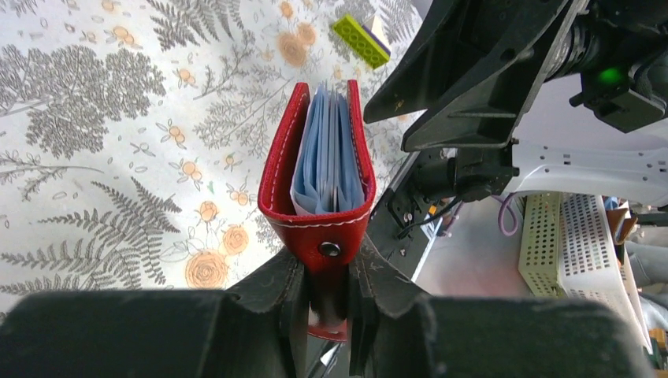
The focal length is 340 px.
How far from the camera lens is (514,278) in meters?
0.770

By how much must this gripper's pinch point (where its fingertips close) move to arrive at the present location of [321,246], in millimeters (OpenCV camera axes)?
(-2, -3, -53)

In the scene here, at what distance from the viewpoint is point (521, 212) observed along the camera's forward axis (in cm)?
86.8

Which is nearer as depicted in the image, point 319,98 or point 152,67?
point 319,98

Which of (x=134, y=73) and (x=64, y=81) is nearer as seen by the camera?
(x=64, y=81)

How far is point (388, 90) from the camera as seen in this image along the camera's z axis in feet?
0.780

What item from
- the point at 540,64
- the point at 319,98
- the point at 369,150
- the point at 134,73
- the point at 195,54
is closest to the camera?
the point at 319,98

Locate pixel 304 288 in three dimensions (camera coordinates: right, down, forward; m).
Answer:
(-0.009, 0.027, 0.094)

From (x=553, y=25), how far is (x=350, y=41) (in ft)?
1.181

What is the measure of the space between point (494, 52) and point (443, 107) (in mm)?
42

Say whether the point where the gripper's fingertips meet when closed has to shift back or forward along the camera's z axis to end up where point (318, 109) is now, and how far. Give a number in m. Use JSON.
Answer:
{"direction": "back", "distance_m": 0.029}

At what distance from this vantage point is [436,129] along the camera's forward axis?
0.216 metres

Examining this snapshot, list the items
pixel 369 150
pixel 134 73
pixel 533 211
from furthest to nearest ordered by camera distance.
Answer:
pixel 533 211 > pixel 369 150 > pixel 134 73

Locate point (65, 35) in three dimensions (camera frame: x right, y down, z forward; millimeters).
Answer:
(-218, -127, 271)

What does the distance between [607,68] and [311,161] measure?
0.294 m

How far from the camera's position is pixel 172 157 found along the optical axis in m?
0.311

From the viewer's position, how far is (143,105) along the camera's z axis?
0.990ft

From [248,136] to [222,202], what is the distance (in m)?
0.080

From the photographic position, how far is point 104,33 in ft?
0.951

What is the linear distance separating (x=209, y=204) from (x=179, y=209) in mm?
29

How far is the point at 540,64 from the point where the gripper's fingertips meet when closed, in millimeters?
163

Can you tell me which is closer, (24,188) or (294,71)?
(24,188)

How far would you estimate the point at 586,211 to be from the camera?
750 millimetres

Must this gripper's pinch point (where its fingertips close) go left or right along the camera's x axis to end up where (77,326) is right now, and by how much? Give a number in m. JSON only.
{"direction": "left", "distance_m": 0.021}

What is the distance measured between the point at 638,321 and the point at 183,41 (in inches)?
36.18

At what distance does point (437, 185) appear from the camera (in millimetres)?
519

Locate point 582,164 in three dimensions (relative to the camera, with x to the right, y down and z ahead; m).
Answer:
(0.312, -0.036, 0.423)
